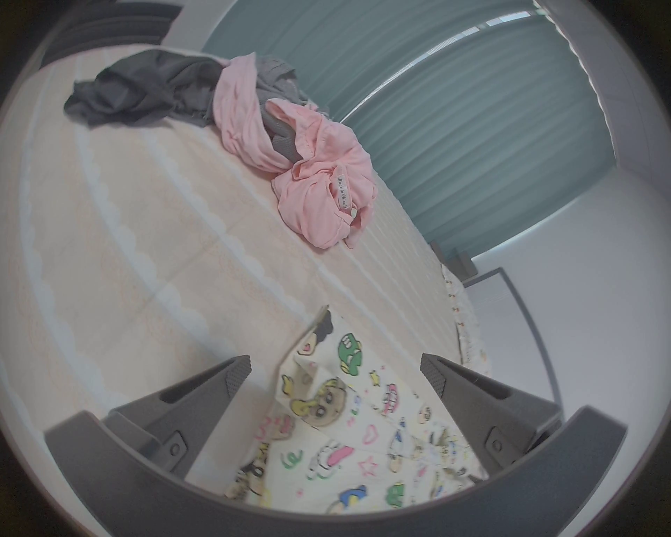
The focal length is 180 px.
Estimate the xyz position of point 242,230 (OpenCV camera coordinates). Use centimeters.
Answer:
(-9.7, -4.0, 17.6)

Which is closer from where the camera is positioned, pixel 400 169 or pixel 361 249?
pixel 361 249

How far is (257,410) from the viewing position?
10.8cm

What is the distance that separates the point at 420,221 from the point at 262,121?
1522mm

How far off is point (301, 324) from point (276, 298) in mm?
37

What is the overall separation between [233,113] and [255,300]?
24.8 centimetres

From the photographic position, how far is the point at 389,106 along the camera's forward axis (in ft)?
3.172

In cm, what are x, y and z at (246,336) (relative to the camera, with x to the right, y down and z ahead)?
(-7.2, 5.5, 13.3)

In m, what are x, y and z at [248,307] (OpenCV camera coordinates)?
(-0.074, 0.034, 0.147)

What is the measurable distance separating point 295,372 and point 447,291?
3.534ft

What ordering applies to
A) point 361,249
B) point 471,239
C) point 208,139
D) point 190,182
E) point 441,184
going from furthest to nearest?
point 471,239 → point 441,184 → point 361,249 → point 208,139 → point 190,182

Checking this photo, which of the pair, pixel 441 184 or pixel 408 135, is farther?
pixel 441 184

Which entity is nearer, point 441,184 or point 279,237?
point 279,237

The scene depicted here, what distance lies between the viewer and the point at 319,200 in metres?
0.220

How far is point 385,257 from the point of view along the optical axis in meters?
0.446

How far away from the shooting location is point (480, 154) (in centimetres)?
97.4

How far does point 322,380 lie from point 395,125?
1498 mm

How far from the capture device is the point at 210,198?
160mm

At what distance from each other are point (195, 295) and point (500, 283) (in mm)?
1708

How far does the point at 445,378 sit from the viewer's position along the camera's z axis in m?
0.066

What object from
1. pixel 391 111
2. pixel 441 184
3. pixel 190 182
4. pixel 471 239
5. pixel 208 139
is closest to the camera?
pixel 190 182

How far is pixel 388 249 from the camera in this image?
486 millimetres

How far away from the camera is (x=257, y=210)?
0.669 feet
